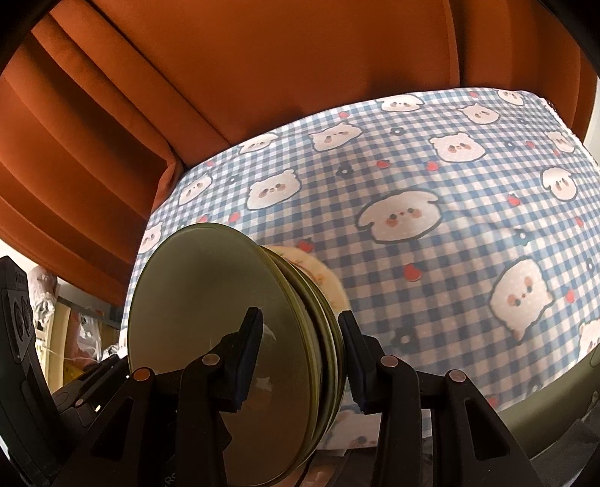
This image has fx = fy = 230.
What's the depth of the green plate at pixel column 210, row 300 in this frame in m?
=> 0.134
Given the surface at column 347, row 261 and the surface at column 329, row 283, return the one closer to the camera.
=> surface at column 329, row 283
Identify the one closer to the camera: the surface at column 366, row 214 or the surface at column 438, row 236.
=> surface at column 438, row 236
